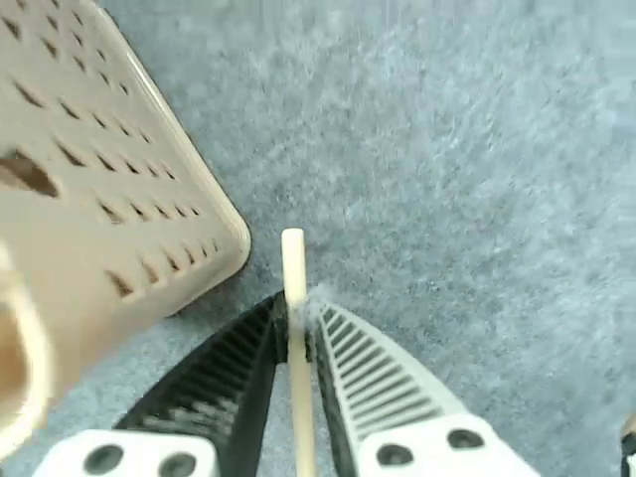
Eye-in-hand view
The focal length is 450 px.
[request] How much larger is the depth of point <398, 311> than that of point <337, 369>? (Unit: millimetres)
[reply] 119 mm
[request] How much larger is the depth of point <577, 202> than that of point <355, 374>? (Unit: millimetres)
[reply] 113 mm
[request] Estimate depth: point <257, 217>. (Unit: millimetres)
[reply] 219 mm
